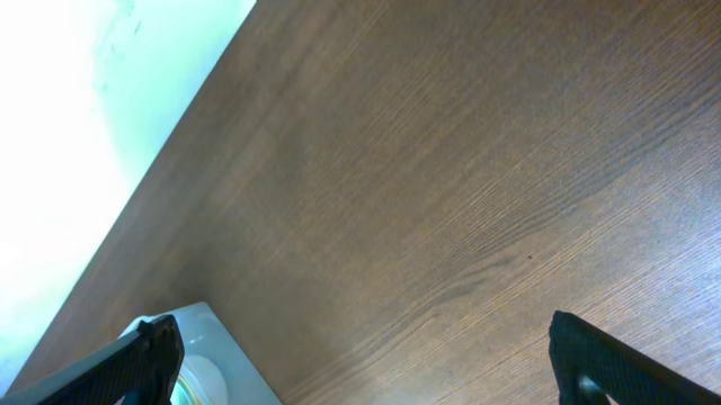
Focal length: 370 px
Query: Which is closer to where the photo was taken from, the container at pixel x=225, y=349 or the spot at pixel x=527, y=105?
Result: spot at pixel x=527, y=105
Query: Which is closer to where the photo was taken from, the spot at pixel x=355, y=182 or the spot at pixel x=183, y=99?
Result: spot at pixel x=355, y=182
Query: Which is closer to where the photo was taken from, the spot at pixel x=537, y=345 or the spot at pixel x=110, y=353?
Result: spot at pixel x=110, y=353
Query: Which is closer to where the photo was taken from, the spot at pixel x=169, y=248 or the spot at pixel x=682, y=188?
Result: spot at pixel x=682, y=188
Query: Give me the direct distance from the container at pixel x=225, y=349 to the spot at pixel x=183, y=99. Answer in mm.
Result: 345
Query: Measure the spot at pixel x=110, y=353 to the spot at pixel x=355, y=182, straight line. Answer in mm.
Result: 351
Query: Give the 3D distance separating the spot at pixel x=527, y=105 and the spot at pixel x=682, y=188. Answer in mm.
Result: 139
